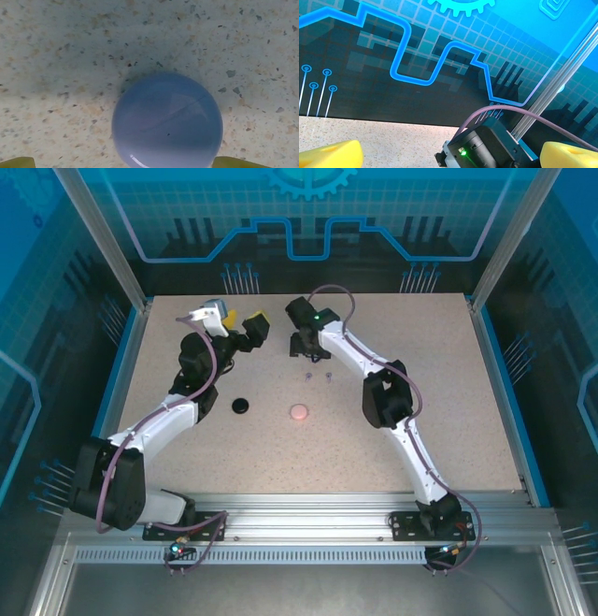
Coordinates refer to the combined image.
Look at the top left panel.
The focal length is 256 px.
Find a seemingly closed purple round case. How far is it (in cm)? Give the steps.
Pixel: (167, 126)
Edge pixels: (128, 89), (206, 167)
Size in the image = sqrt((206 - 128)^2 + (167 - 89)^2) = 110 px
Physical size: about 4.8 cm
Depth = focal length * physical size / size in the image = 256 * 4.8 / 110 = 11.2 cm
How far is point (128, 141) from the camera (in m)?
0.111
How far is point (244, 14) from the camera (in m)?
0.122
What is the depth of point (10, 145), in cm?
13.5
